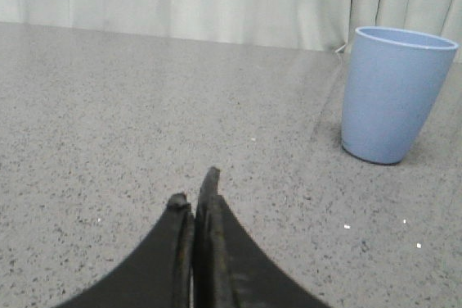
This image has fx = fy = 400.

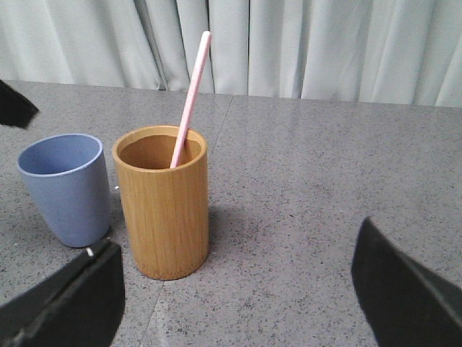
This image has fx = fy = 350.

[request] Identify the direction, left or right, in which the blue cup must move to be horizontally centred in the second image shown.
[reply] right
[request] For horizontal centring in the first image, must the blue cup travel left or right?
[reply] left
